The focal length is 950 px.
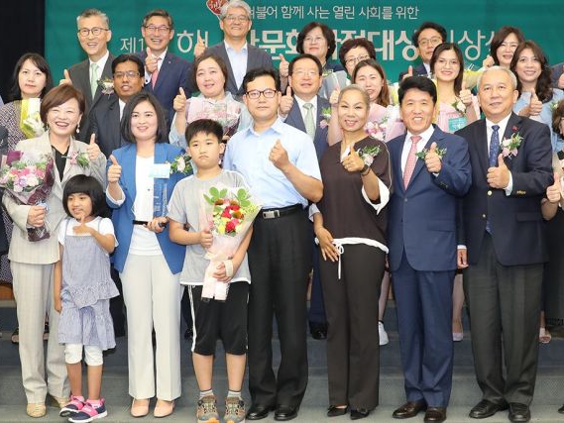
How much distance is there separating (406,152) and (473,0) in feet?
12.1

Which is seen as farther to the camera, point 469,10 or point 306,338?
point 469,10

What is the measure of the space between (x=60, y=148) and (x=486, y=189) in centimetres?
217

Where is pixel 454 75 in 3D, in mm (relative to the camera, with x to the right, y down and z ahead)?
(978, -770, 5420)

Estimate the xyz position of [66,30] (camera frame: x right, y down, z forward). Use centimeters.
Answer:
(-183, -154, 808)

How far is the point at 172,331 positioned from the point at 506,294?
1685mm

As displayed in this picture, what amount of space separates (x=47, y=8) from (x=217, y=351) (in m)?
3.98

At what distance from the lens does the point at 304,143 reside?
15.6 ft

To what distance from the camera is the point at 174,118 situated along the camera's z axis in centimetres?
525

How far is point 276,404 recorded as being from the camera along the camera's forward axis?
4.89 m

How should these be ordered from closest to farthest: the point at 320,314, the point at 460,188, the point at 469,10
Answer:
the point at 460,188 < the point at 320,314 < the point at 469,10

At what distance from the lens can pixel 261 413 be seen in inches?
189

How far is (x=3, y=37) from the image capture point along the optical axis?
8086 millimetres

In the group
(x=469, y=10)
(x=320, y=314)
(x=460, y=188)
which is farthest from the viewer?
(x=469, y=10)

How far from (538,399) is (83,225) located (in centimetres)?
258

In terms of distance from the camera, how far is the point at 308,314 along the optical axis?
5.62m

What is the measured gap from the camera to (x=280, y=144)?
14.8 ft

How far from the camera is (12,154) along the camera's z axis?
4.71 meters

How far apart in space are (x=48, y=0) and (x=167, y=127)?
3640mm

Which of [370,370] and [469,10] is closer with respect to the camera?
[370,370]

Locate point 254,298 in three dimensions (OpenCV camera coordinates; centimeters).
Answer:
(-14, 44, 478)

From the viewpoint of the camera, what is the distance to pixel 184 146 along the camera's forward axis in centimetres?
523

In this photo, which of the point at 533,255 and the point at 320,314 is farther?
the point at 320,314
